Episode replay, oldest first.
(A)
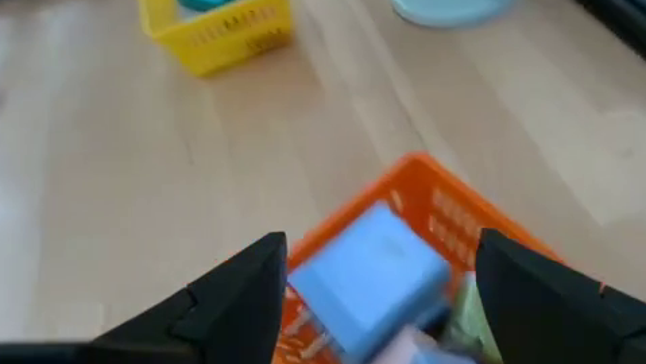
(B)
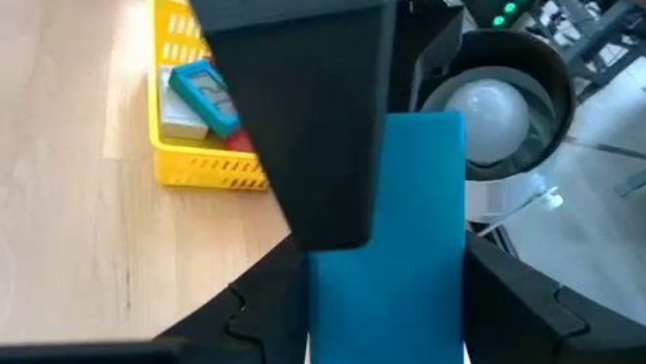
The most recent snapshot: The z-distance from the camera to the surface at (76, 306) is 0.242m.
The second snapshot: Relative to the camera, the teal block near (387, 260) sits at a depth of 0.093m.
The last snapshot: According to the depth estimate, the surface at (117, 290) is 0.257m from the camera.
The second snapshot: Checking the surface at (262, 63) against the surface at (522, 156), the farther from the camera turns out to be the surface at (522, 156).
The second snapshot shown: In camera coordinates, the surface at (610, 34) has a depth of 2.709m.
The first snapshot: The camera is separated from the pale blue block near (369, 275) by 0.180m.
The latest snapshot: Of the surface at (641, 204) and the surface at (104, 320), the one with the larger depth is the surface at (641, 204).
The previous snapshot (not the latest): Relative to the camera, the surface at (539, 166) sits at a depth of 0.254m.
